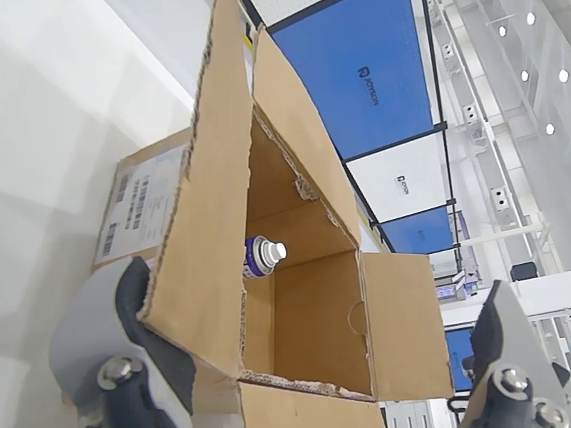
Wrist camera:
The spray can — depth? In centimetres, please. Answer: 37.7 centimeters
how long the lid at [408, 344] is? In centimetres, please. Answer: 22.1 centimeters
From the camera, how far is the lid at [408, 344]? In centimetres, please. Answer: 50.1 centimeters
